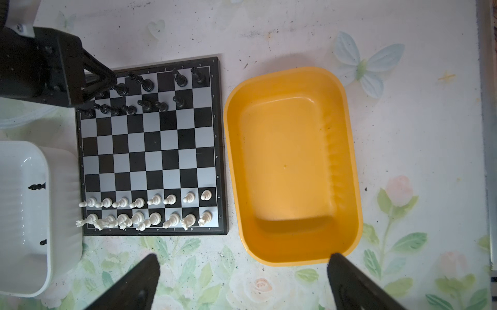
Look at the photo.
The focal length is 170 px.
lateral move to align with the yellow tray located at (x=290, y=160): right: 0.08 m
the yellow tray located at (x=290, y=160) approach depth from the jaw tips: 0.20 m
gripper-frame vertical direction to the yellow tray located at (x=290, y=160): down
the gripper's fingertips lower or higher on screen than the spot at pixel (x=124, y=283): higher
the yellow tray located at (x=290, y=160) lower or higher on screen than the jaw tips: higher
